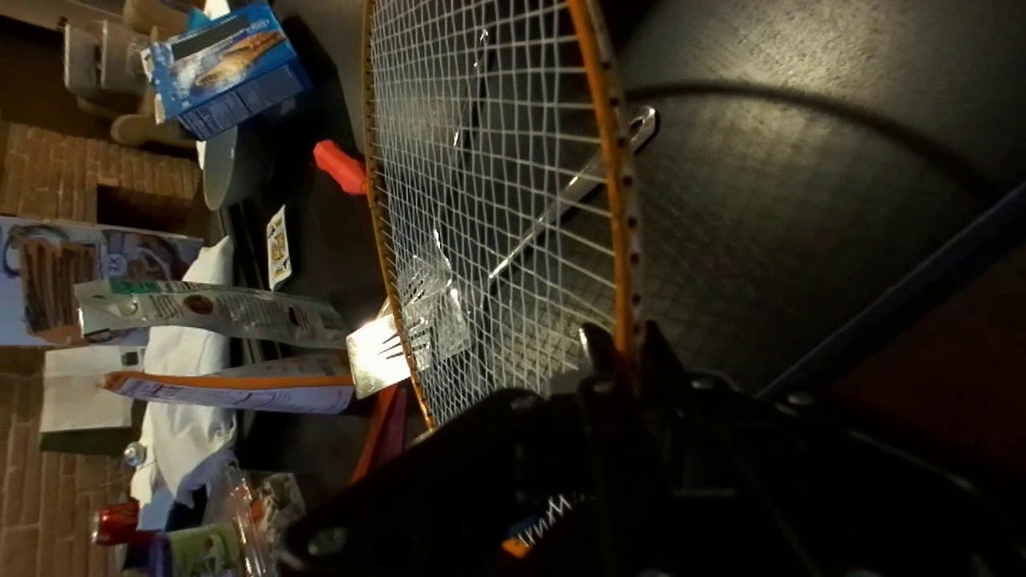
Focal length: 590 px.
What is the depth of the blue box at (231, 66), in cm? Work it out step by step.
Real size ~ 17.0 cm
Endpoints: (155, 105), (288, 39)
Size in the image = sqrt((288 - 155)**2 + (105 - 39)**2) = 148 px
Depth = focal length * real size / size in the image = 590 * 17.0 / 148 = 67.8 cm
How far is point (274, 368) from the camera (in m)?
0.501
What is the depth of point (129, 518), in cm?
98.7
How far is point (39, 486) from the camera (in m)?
2.838
